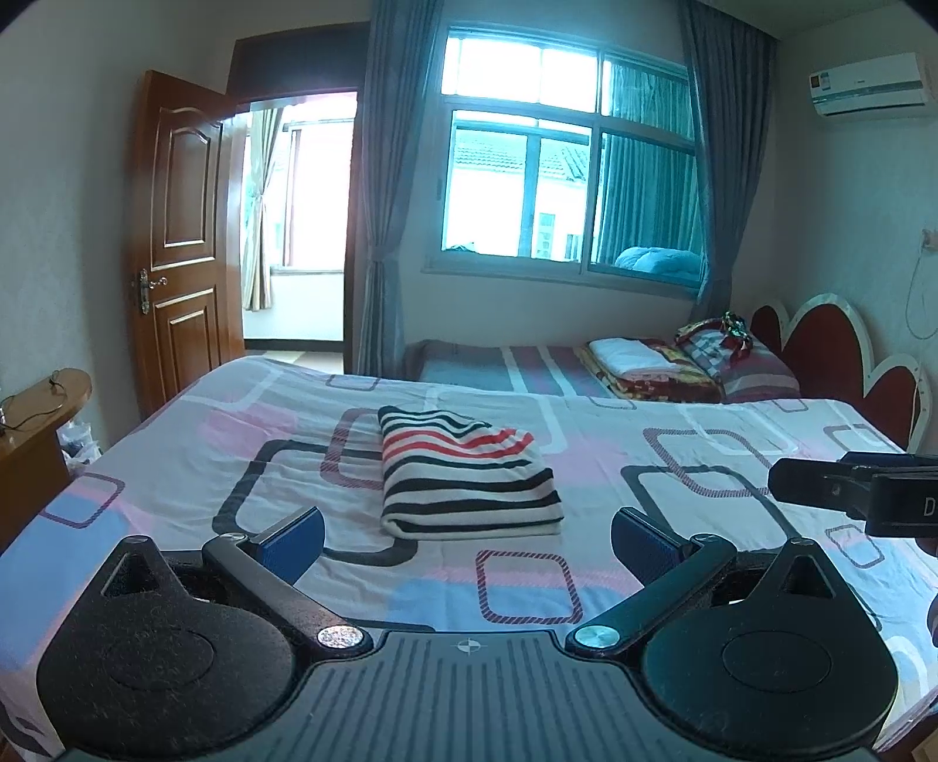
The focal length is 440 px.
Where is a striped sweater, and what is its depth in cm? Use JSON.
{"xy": [466, 475], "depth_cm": 53.3}
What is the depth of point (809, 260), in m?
1.712
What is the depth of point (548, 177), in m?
2.101
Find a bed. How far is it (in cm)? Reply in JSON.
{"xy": [675, 469], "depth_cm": 68.9}
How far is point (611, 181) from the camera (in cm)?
212.6
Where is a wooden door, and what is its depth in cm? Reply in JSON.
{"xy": [179, 247], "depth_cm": 159.5}
